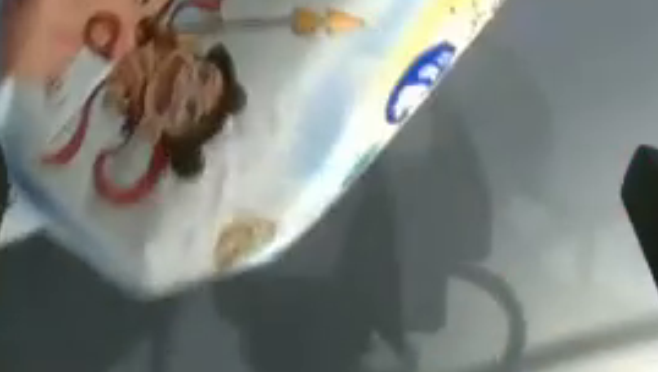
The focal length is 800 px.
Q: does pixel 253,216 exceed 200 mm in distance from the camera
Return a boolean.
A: false
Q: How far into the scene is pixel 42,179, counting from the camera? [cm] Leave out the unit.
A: 15.9
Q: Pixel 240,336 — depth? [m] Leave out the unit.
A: 0.257
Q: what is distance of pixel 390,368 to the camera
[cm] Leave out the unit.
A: 25.0
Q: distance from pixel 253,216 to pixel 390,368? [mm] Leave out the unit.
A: 112
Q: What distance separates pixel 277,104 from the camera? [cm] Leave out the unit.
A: 15.2
